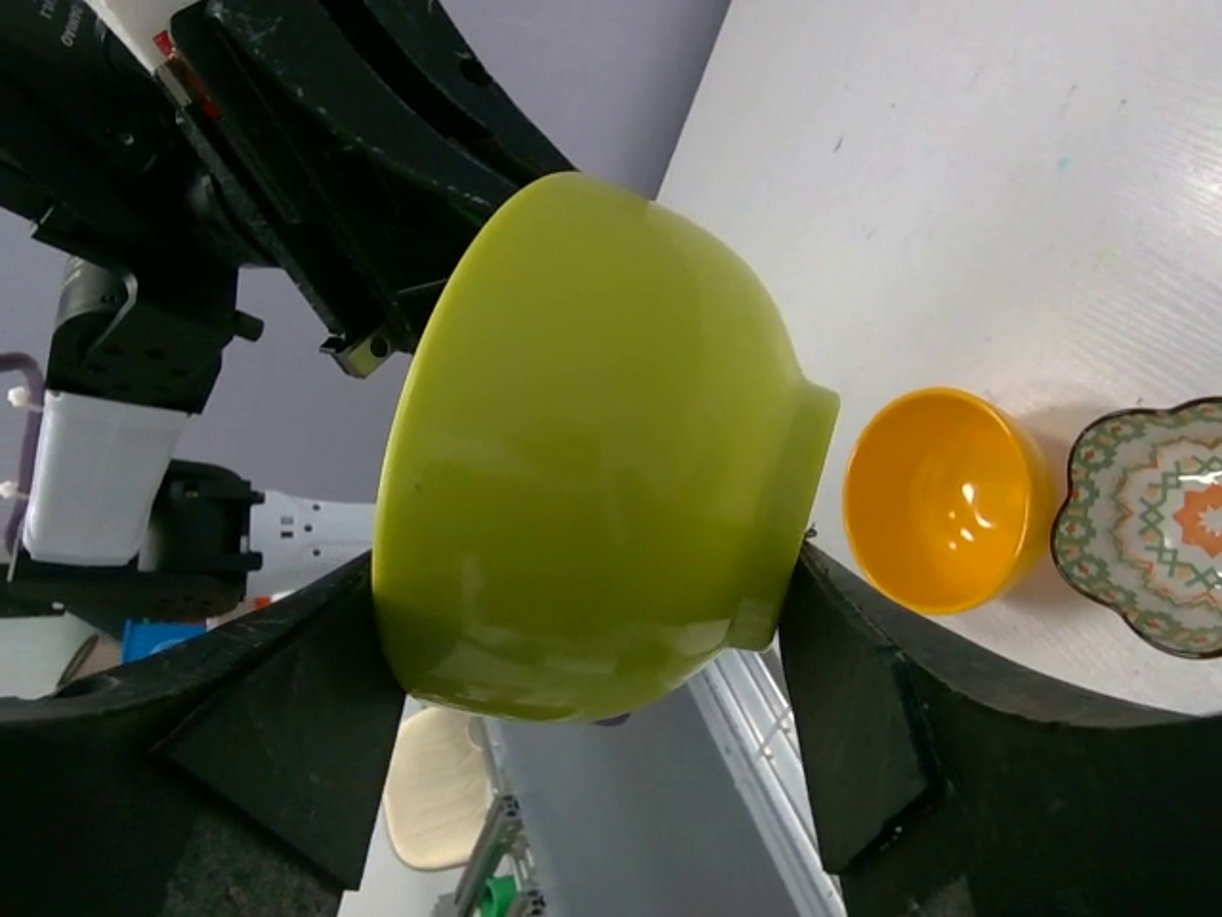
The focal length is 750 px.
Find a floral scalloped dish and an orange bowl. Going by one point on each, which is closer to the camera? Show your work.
Floral scalloped dish: pixel (1138, 520), depth ~ 32.4 cm
Orange bowl: pixel (948, 486), depth ~ 40.0 cm
Comparison: 32.4 < 40.0
Closer to the camera: floral scalloped dish
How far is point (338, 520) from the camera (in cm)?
52.9
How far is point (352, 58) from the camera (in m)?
0.17
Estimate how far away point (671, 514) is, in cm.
11.0
